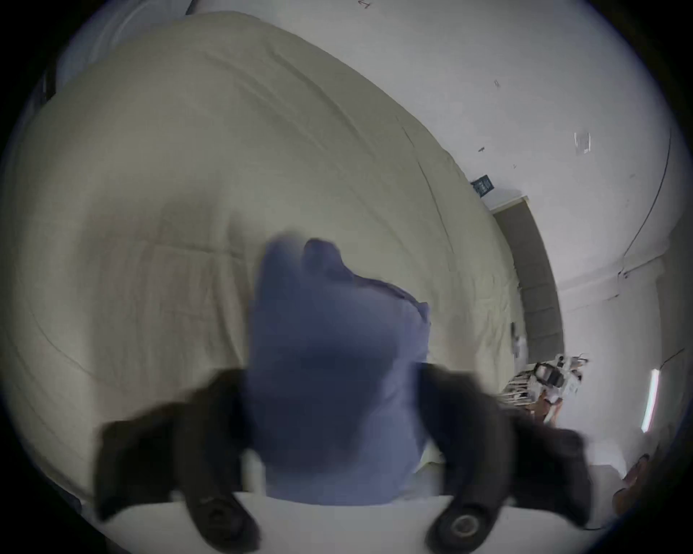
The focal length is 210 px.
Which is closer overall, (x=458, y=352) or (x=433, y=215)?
(x=458, y=352)

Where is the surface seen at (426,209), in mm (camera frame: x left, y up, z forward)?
(-152, 132, 359)

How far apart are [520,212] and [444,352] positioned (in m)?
1.482

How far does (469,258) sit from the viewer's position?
0.464 metres

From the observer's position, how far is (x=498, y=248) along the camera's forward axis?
0.911 meters

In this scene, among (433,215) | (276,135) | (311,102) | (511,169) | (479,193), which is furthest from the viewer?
(479,193)

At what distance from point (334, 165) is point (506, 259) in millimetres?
1237

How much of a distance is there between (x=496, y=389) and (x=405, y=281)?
56.6 cm

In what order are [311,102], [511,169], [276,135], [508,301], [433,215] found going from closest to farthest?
[276,135], [311,102], [433,215], [508,301], [511,169]

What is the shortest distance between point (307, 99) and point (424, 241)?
0.294 metres

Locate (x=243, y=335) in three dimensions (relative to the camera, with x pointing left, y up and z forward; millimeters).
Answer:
(70, -39, 123)

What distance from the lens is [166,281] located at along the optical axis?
0.322 feet

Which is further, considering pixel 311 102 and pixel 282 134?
pixel 311 102

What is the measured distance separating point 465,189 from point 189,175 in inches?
38.34

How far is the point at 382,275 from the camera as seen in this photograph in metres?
0.224

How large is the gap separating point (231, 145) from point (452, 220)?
1.573ft

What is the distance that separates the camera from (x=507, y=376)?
1.955 feet

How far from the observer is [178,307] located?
100mm

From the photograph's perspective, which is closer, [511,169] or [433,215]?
[433,215]

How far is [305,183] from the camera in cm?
18.8

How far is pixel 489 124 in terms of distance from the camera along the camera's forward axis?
688 millimetres

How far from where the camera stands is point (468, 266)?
44.3 cm

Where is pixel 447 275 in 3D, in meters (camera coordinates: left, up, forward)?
(-0.180, 0.005, 0.339)
